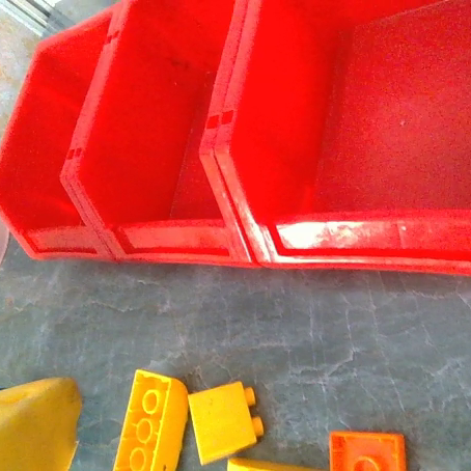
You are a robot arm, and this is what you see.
A robot computes the horizontal offset from the small block located at (367, 461) to the yellow brick located at (227, 430) in image pixels, with x increasing rightward. Is that offset positive or negative? Return JSON.

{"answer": "negative"}

If I stand where the camera is, which way do I move my hand to go from the small block located at (367, 461) to the yellow brick located at (227, 430), right or left? Return JSON.

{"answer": "left"}

